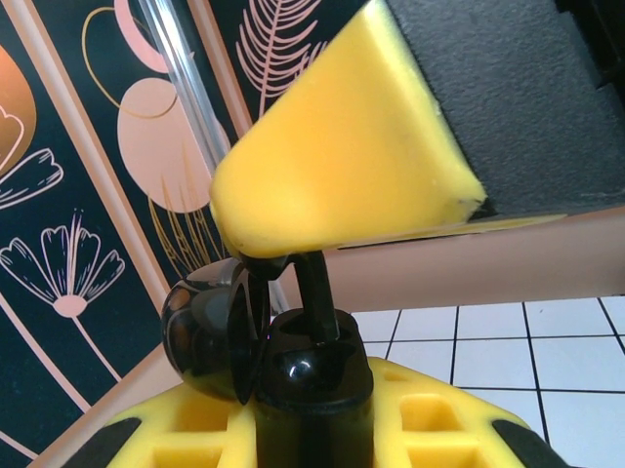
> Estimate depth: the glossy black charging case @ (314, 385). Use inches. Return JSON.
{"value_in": 2.5}
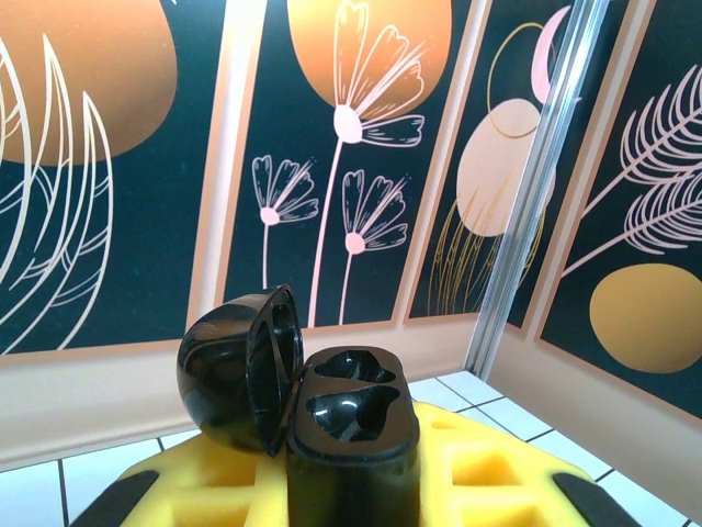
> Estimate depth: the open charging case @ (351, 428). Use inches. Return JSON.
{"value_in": 3.0}
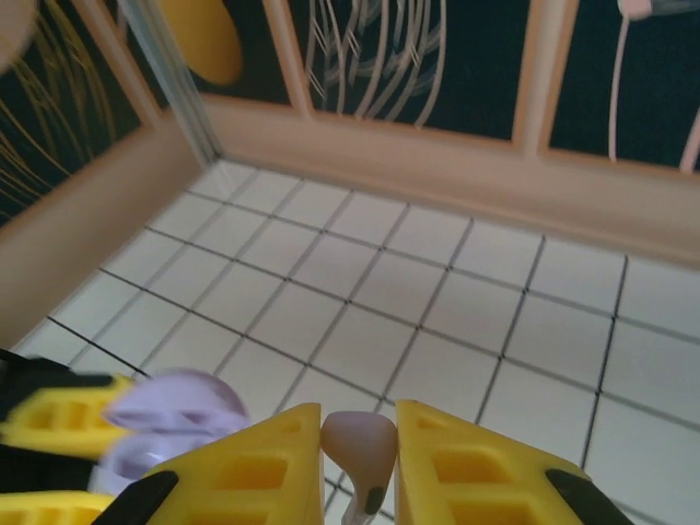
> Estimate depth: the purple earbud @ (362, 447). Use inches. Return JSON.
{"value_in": 3.4}
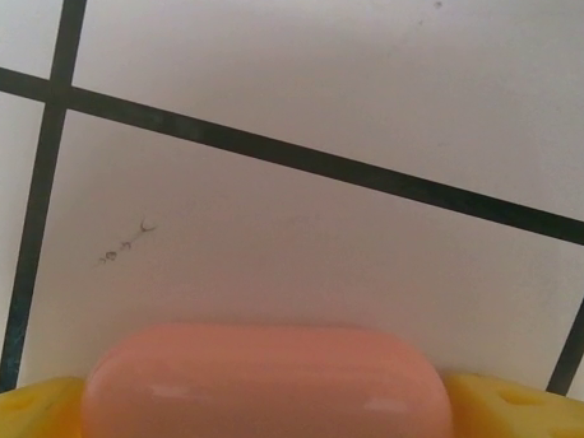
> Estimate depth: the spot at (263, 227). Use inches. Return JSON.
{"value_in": 3.5}
